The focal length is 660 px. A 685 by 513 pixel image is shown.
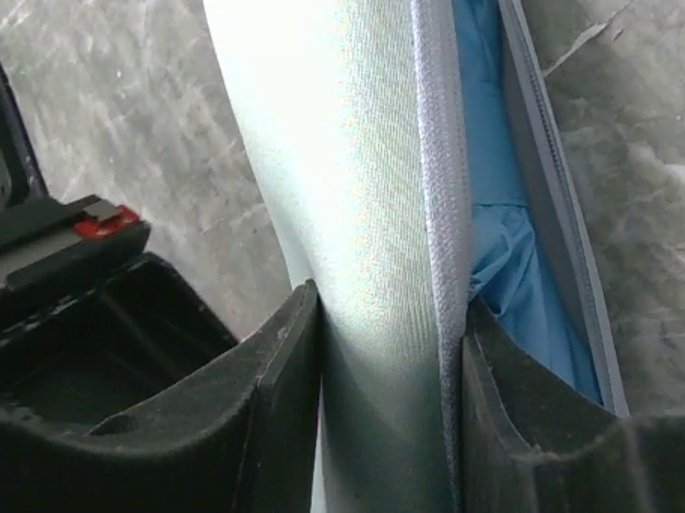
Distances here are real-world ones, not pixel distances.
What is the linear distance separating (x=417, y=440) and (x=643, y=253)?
0.250 feet

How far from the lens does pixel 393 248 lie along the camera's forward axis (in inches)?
4.57

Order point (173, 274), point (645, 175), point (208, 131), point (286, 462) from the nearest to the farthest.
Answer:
1. point (286, 462)
2. point (645, 175)
3. point (173, 274)
4. point (208, 131)

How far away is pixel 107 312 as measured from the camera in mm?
181

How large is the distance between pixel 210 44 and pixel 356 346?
188 millimetres

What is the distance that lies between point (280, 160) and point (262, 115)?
0.46 inches

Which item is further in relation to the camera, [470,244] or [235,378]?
[470,244]

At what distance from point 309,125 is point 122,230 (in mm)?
80

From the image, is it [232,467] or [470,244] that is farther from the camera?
[470,244]

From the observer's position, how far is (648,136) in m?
0.145

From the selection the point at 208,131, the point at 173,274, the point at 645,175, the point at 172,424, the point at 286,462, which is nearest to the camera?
the point at 172,424

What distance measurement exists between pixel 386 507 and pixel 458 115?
7.3 cm

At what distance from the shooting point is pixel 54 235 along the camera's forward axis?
17.4 centimetres

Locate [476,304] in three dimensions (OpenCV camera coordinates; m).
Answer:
(0.026, 0.009, 0.124)

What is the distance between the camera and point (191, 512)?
66mm

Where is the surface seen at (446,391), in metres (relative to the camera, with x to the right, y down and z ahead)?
(0.018, 0.023, 0.113)

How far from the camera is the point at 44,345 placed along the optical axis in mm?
167

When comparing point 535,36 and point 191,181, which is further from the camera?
point 191,181

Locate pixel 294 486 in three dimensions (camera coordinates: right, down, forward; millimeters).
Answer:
(-8, 38, 113)

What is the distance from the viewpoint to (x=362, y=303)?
11.9cm

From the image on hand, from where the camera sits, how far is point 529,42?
0.524 feet

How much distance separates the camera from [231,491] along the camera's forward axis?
79 millimetres

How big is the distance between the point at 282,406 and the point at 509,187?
0.265 ft
